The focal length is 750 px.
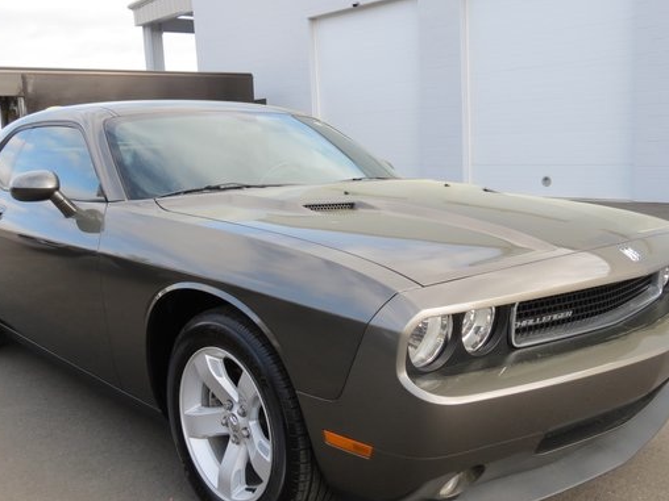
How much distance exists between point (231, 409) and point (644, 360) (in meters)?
1.34

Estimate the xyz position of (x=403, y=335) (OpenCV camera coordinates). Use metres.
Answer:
(0.18, 0.22, 1.91)

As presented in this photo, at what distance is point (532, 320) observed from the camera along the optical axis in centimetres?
224

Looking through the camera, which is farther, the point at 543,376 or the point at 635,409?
the point at 635,409

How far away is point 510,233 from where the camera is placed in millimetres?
2498

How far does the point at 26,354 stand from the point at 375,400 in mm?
3483

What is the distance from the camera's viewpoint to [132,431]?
347cm

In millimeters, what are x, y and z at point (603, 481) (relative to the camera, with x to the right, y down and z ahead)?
(1023, 881, 2841)

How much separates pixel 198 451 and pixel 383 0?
1401 centimetres

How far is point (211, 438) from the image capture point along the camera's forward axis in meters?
2.71

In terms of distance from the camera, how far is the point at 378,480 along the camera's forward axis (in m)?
2.07

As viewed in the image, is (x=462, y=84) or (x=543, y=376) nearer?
(x=543, y=376)

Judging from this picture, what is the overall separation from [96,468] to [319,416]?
1425mm

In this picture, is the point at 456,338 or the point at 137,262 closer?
the point at 456,338

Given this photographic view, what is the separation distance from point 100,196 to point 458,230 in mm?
1581

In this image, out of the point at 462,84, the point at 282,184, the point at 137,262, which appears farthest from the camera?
the point at 462,84

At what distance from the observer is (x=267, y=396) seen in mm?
2296

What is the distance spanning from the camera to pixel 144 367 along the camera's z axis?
286 centimetres

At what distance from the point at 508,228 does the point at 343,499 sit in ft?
3.46

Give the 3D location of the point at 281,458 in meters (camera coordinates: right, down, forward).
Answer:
(-0.16, 0.64, 2.28)

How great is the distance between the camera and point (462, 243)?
7.71ft

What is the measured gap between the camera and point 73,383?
13.7ft

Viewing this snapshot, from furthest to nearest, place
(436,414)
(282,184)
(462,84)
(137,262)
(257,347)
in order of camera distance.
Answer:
1. (462,84)
2. (282,184)
3. (137,262)
4. (257,347)
5. (436,414)
